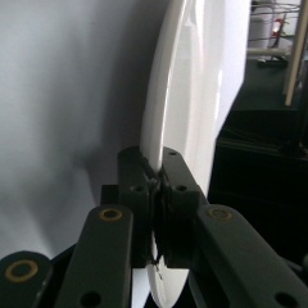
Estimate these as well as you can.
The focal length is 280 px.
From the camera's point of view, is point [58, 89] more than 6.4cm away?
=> Yes
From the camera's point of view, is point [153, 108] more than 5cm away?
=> Yes
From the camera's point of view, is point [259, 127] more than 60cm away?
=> Yes
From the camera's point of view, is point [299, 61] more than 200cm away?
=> No
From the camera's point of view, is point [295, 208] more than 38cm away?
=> Yes
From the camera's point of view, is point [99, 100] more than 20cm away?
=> No
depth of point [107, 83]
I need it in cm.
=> ~11.9cm
